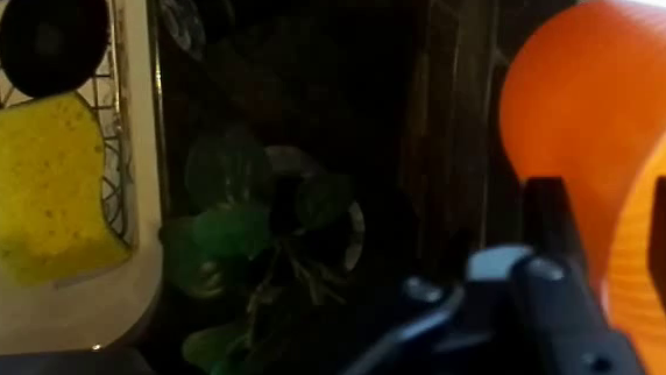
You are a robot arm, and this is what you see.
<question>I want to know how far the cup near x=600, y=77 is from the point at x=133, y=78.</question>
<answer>approx 40.5 cm</answer>
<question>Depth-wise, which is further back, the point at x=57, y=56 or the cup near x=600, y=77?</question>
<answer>The farther one is the point at x=57, y=56.</answer>
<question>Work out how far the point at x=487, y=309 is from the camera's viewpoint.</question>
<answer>I'd estimate 12.5 cm.</answer>
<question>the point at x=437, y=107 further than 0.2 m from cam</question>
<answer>yep</answer>
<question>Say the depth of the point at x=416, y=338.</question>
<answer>Close to 11.1 cm.</answer>
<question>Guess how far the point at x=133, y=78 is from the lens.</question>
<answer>I'd say 53.8 cm.</answer>
